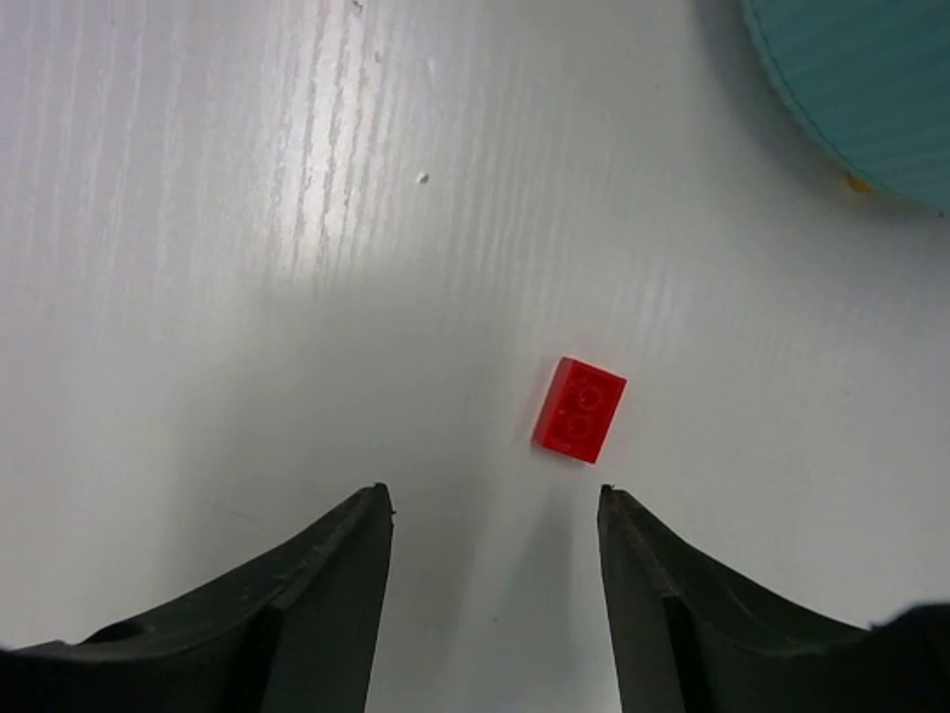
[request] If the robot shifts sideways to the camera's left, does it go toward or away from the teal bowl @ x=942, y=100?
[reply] away from
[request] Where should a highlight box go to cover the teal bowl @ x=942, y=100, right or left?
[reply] right
